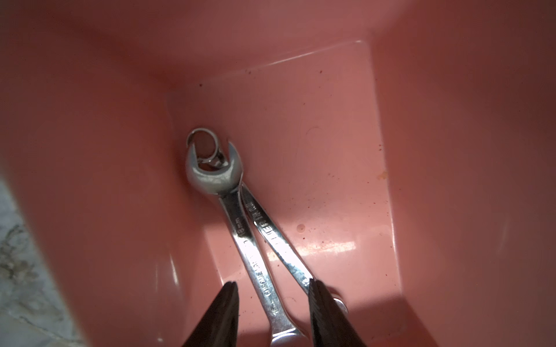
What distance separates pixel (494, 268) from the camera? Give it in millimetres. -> Maybe 82 millimetres.
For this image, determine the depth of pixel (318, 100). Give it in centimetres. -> Around 12.5 centimetres.
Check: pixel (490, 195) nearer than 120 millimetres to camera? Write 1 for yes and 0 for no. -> 1
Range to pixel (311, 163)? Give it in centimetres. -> About 13.1 centimetres.
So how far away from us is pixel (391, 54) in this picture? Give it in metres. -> 0.108 metres or so.
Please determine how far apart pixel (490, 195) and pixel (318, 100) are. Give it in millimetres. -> I'd say 92 millimetres.
